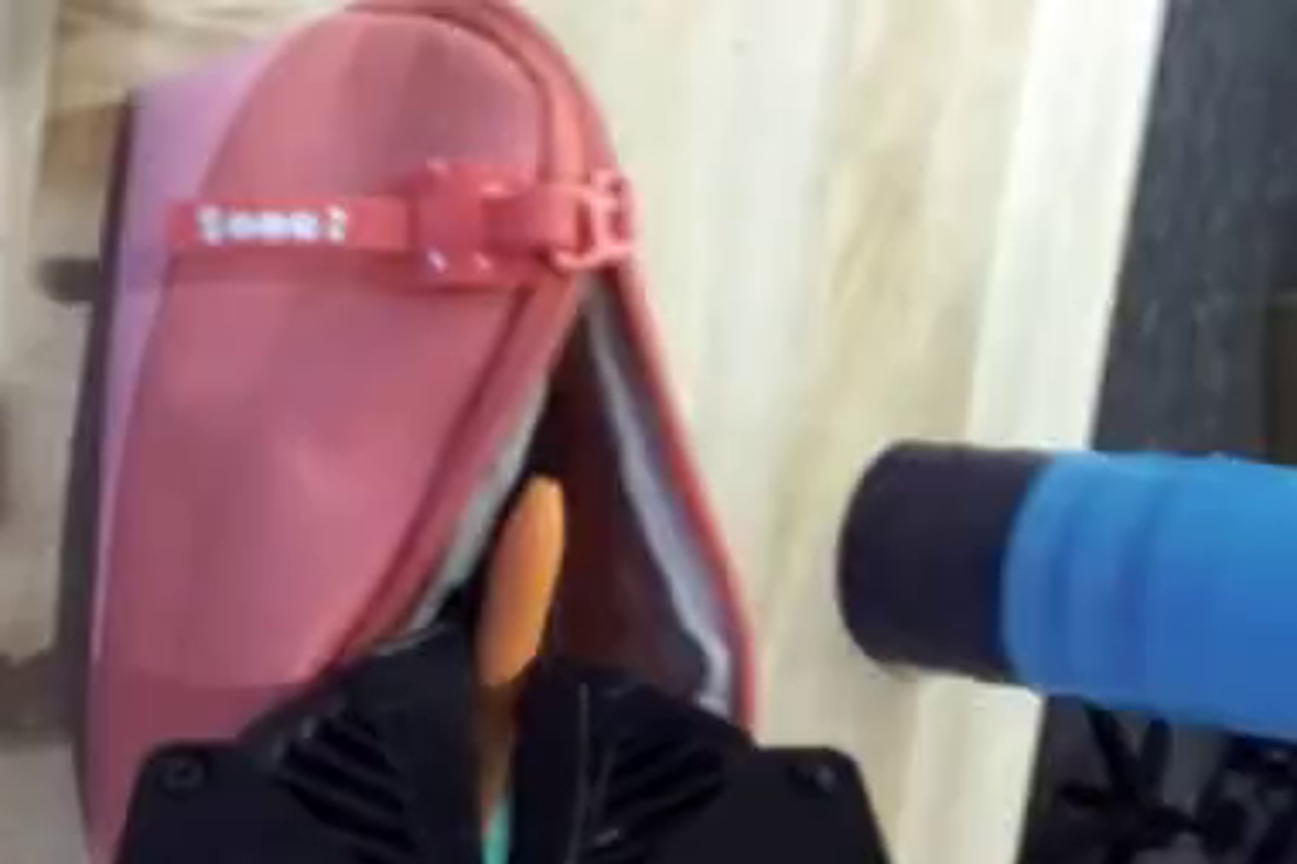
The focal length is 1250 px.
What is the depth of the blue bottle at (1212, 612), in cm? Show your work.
Actual size ≈ 7.0 cm
Edges: (1196, 721), (1235, 457)
Size in the image = sqrt((1235 - 1196)^2 + (721 - 457)^2) = 267 px
Distance from the camera = focal length * actual size / size in the image = 1250 * 7.0 / 267 = 32.8 cm
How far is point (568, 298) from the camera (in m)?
0.187
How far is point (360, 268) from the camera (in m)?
0.186
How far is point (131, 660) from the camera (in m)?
0.208
